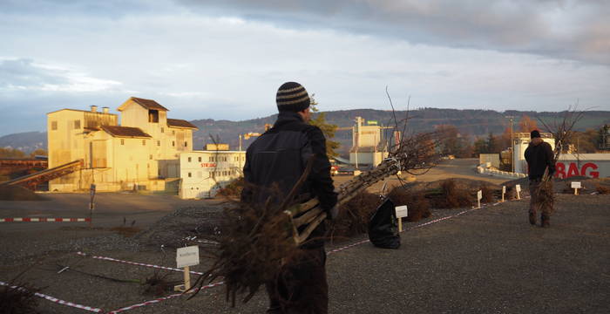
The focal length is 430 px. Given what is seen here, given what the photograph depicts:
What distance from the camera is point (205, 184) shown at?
46750 millimetres

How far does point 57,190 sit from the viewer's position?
1969 inches

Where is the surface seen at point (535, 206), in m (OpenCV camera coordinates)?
(5.23, 1.12, 9.66)

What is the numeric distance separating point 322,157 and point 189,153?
44.0 m

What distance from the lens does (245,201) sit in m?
3.07

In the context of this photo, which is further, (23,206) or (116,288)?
(23,206)

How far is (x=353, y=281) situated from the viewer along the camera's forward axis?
602 cm

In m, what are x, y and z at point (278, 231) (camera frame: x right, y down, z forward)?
(-0.17, 0.48, 2.72)

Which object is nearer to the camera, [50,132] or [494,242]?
[494,242]

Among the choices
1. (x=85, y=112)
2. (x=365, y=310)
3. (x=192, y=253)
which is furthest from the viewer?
(x=85, y=112)

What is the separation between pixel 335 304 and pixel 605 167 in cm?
4321

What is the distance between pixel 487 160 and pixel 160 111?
54777mm

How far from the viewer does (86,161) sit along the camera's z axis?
53469 mm

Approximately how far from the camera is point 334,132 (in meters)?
45.5

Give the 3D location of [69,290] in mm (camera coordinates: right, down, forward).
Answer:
(-3612, 2036, 6523)

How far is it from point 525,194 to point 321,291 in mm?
17233

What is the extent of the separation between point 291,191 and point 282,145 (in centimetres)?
36

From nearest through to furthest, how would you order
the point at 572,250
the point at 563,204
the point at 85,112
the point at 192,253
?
the point at 192,253 → the point at 572,250 → the point at 563,204 → the point at 85,112

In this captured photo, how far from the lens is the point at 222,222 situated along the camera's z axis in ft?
9.76

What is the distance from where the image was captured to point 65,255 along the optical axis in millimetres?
9438

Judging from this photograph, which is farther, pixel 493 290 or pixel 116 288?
pixel 116 288

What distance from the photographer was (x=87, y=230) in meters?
14.8

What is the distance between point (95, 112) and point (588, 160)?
57.2 m
